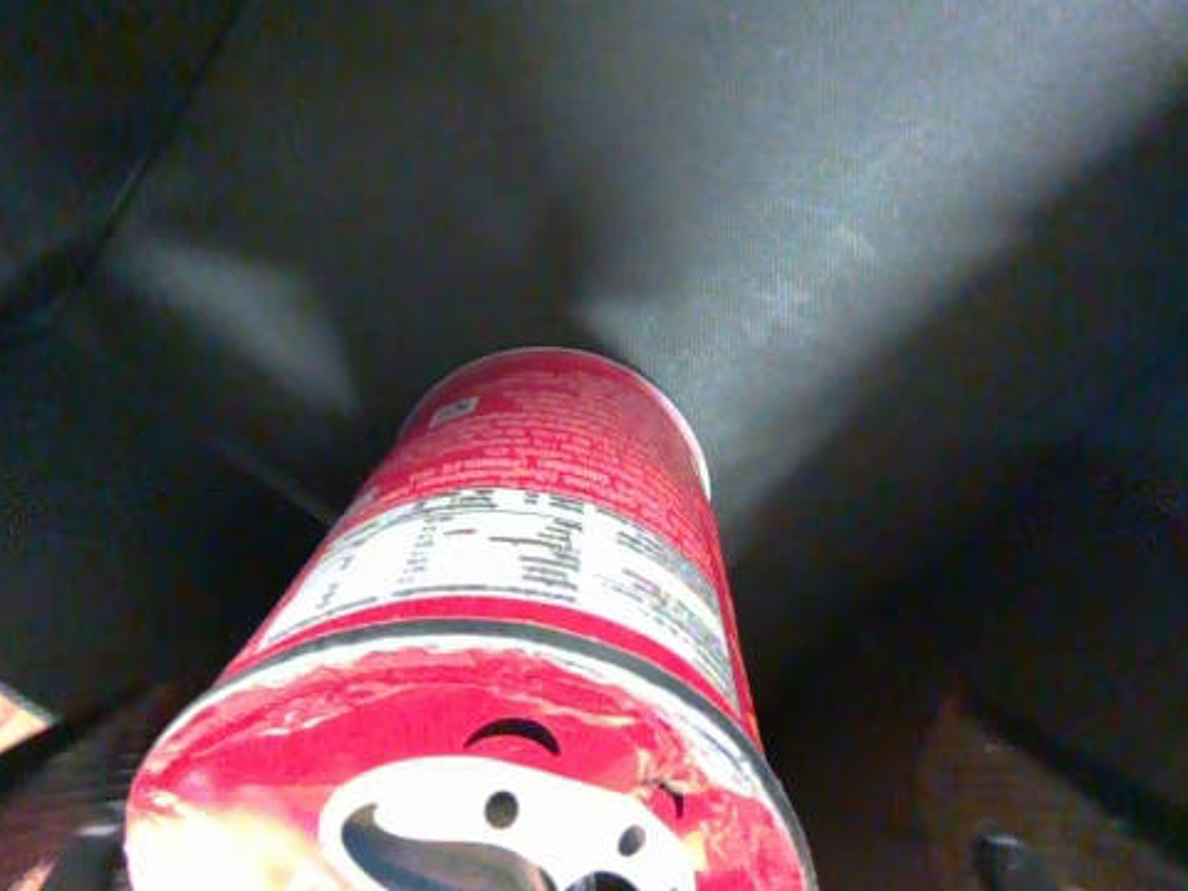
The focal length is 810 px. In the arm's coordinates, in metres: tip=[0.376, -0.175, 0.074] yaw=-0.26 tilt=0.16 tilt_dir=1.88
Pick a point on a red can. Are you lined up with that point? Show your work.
Red can: at (473, 726)
Where the gripper would land: (577, 483)
Error right in the picture ≈ -0.004 m
Error up in the picture ≈ 0.018 m (as if seen from straight overhead; perspective puts the point's pixel below the landing spot)
Picture right, in the arm's axes = (cos(yaw), sin(yaw)) = (cos(-0.26), sin(-0.26)) = (0.966, -0.257)
Picture up, in the arm's axes = (-sin(yaw), cos(yaw)) = (0.257, 0.966)
Move = error right × picture right + error up × picture up = -0.004 × (0.966, -0.257) + 0.018 × (0.257, 0.966) = (0.001, 0.018) m
New position = tip + move = (0.376, -0.175) + (0.001, 0.018) = (0.377, -0.157) m
Distance to move = √(0.001² + 0.018²) = 0.018 m
Lined up (within 0.02 m)? 0.018 < 0.02, so yes
